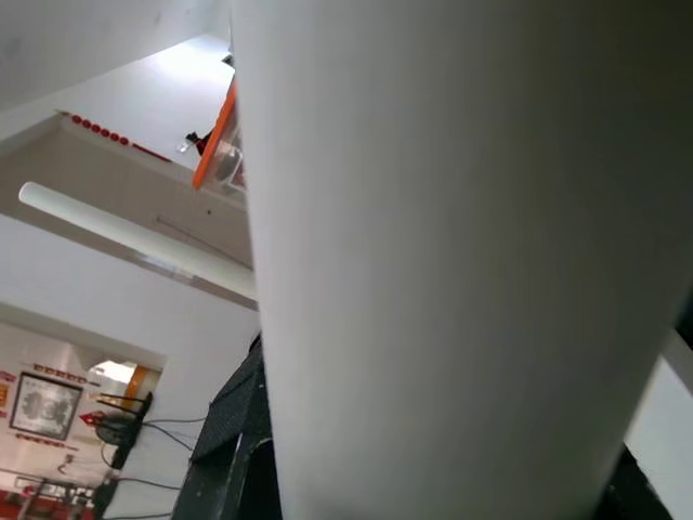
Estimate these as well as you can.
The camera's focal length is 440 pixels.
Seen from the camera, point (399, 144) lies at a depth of 4 cm.
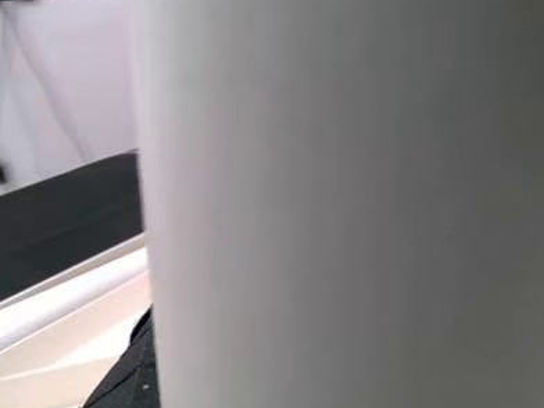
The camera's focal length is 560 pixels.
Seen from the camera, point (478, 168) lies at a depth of 4 cm.
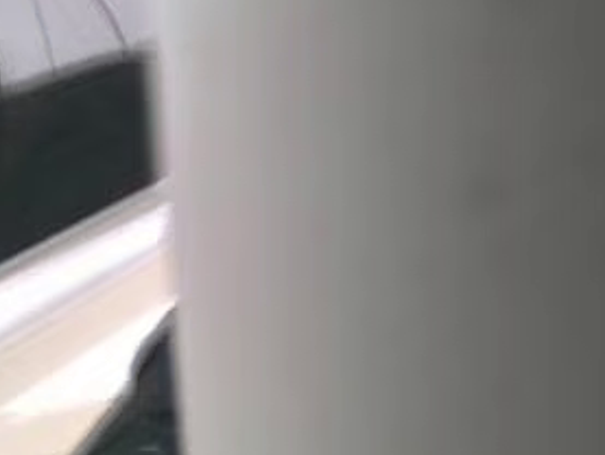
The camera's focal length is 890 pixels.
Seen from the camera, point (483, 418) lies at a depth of 5 cm.
